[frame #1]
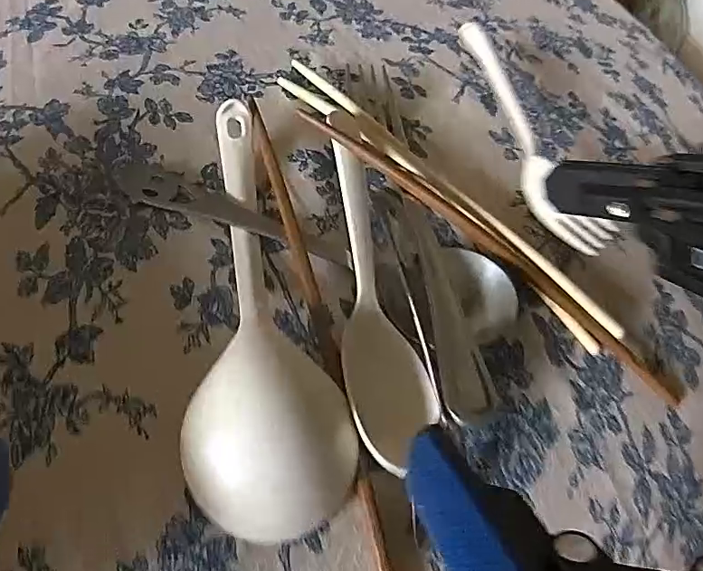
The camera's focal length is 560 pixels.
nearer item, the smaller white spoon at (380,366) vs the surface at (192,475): The surface at (192,475)
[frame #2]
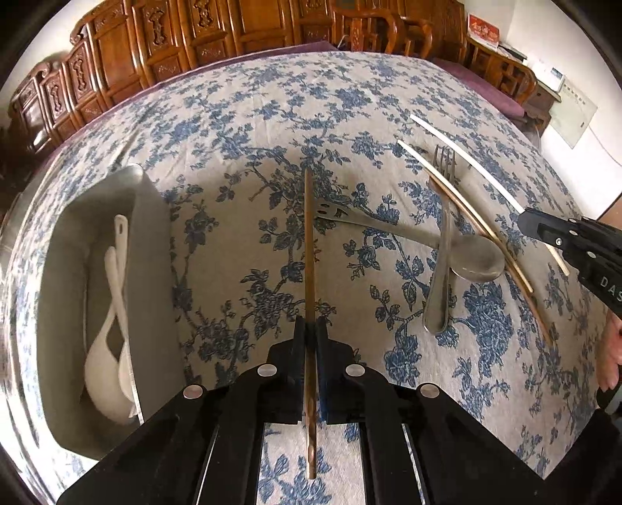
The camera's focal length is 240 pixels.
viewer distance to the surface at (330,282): 15 cm
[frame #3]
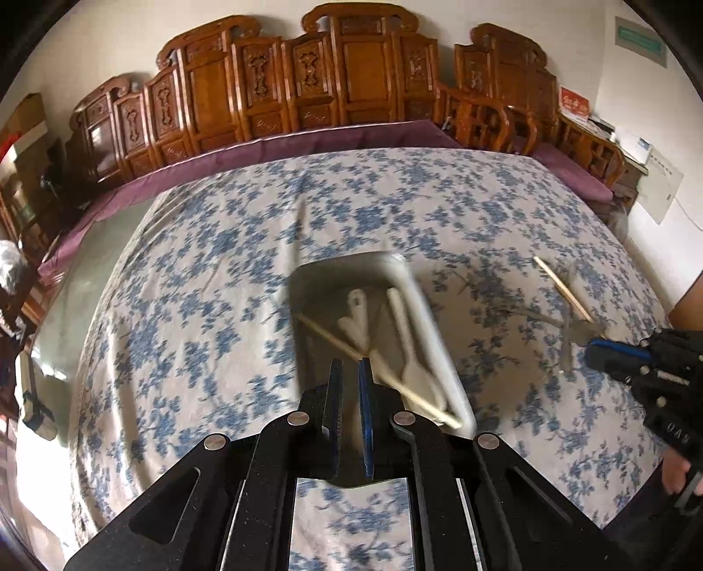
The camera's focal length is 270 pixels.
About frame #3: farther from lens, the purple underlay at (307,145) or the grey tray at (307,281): The purple underlay
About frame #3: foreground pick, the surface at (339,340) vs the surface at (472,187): The surface at (339,340)
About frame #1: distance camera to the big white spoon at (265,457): 15 cm
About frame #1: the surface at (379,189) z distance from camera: 24 cm
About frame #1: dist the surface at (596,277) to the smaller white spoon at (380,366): 12 cm
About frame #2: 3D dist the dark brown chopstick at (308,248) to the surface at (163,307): 10 cm
